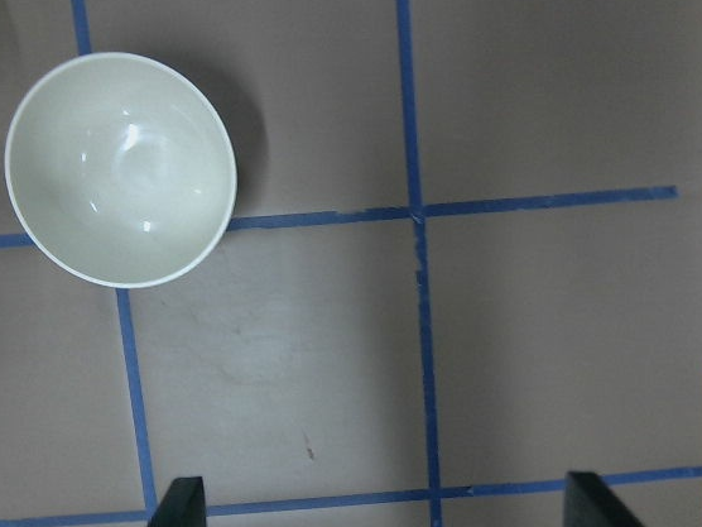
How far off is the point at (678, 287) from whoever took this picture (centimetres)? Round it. 49 cm
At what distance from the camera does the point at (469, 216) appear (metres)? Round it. 0.47 m
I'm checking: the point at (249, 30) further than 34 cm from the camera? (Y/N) Y
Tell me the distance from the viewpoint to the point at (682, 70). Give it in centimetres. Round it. 45 cm
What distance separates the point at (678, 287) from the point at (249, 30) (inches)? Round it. 16 in
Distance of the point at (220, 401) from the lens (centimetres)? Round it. 49 cm
